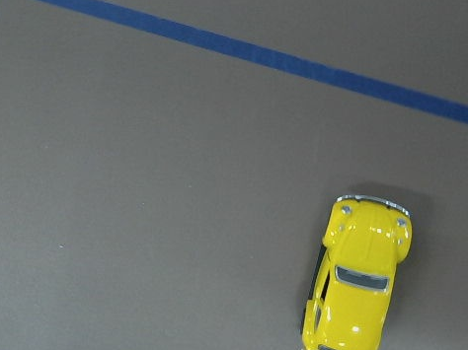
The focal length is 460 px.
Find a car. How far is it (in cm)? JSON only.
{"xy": [366, 240], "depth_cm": 26.4}
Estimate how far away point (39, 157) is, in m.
0.303
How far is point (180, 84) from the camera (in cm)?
28.5
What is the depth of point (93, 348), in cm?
32.5
